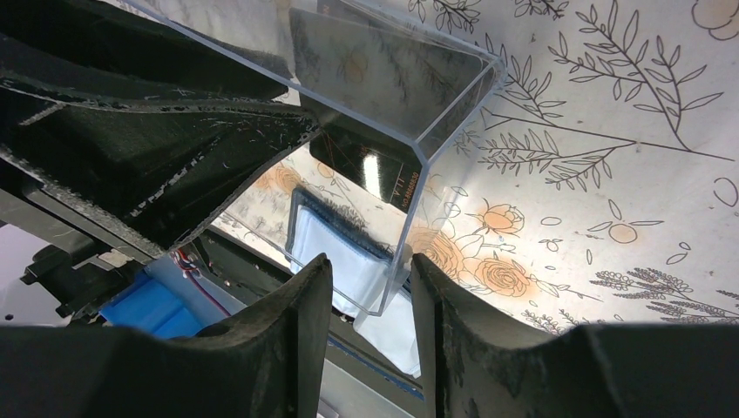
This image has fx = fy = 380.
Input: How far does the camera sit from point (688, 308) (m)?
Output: 0.145m
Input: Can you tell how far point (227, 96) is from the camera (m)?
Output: 0.135m
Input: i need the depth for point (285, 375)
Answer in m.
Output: 0.073m
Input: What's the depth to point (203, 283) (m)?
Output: 0.568m
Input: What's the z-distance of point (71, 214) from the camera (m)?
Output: 0.121m
